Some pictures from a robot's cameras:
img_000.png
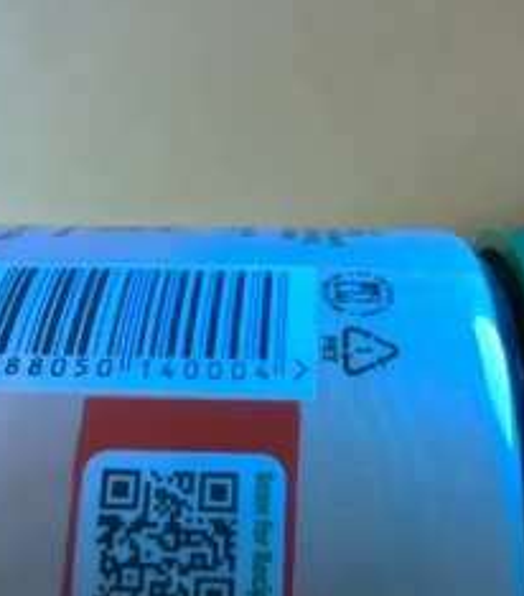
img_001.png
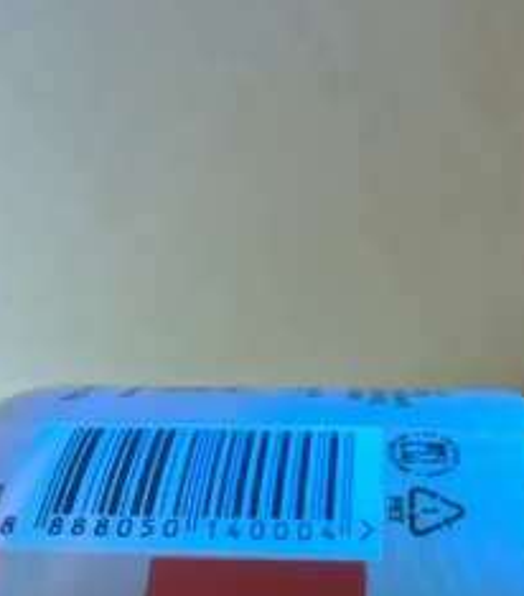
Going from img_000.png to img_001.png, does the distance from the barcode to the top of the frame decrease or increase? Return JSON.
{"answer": "increase"}
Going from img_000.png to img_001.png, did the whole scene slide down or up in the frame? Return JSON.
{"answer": "down"}
